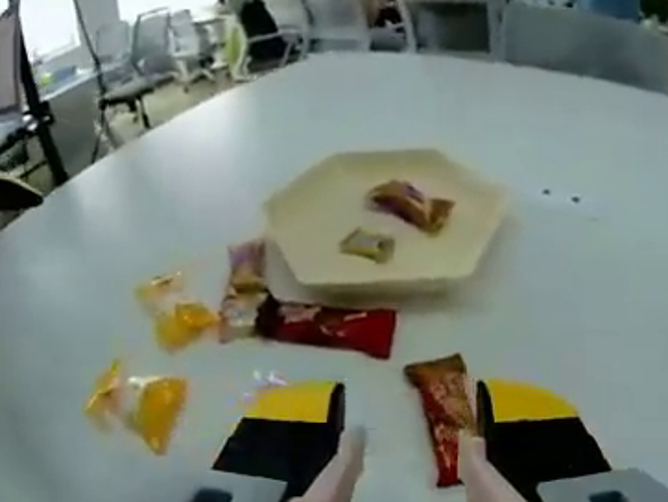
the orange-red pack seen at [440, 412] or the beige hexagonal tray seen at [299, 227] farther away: the beige hexagonal tray
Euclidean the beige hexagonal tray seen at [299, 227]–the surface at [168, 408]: 20.1 cm
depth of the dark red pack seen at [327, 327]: 26.1 cm
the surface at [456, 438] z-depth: 18.7 cm
